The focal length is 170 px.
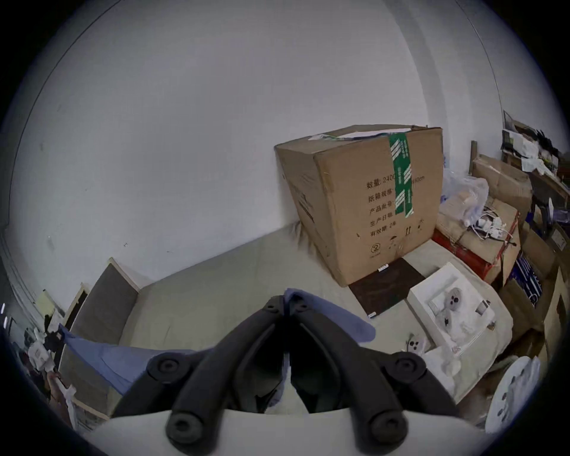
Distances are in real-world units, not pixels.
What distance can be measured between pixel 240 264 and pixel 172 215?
1.751 ft

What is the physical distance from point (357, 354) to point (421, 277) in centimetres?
66.5

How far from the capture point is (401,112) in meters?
0.870

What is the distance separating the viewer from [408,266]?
1.783ft

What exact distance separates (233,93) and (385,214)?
35.70 inches

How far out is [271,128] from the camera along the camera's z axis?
81.3 centimetres

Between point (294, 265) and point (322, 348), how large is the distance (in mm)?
735

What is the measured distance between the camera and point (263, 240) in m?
1.046

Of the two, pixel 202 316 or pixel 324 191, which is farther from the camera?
pixel 202 316

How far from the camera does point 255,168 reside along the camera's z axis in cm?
90.3

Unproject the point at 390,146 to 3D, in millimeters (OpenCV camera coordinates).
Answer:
(286, -222, 362)

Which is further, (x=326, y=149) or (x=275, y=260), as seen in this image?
(x=275, y=260)

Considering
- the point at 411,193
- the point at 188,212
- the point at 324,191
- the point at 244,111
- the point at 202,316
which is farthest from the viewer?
the point at 188,212

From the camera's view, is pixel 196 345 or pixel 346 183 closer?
pixel 346 183

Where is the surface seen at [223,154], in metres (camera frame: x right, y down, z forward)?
(-0.337, -0.403, 0.823)

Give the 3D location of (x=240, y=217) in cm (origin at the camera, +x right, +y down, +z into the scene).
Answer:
(-27.3, -6.7, 101.7)

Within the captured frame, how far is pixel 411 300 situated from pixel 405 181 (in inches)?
15.02

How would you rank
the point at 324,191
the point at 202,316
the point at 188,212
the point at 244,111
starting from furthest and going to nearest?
the point at 188,212, the point at 244,111, the point at 202,316, the point at 324,191

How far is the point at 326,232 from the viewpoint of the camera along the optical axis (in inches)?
21.27

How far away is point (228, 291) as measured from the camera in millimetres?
767

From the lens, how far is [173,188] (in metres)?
0.832

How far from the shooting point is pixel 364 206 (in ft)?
1.423

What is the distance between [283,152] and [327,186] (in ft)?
1.349
